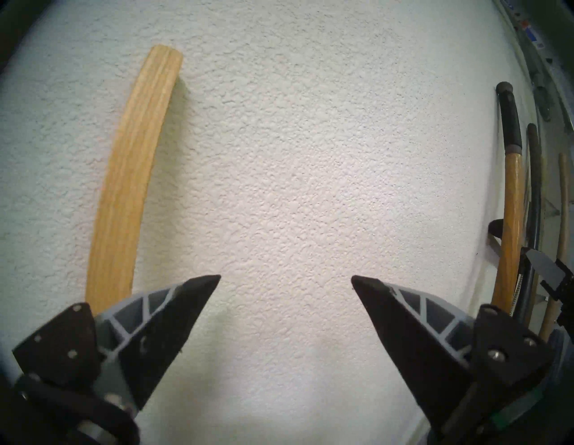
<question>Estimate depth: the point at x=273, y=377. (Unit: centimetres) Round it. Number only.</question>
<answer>18</answer>
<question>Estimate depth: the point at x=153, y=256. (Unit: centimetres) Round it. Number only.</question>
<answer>13</answer>
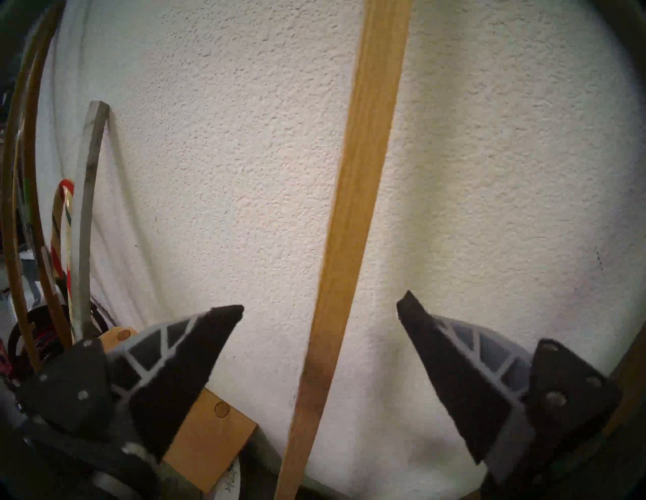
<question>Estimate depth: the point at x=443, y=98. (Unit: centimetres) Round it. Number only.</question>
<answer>12</answer>
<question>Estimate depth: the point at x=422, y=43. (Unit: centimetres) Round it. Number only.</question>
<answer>12</answer>
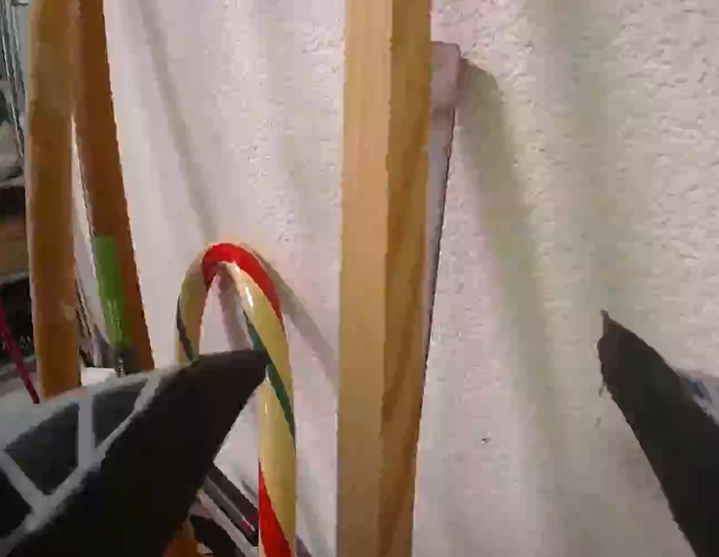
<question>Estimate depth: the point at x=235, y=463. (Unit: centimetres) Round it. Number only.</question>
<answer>62</answer>
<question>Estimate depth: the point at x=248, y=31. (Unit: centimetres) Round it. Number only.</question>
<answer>32</answer>
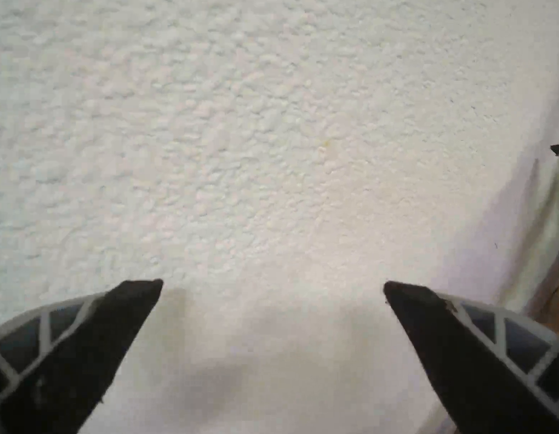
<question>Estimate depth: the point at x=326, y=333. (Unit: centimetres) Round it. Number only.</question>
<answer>22</answer>
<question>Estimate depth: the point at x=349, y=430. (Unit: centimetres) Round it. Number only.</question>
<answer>33</answer>
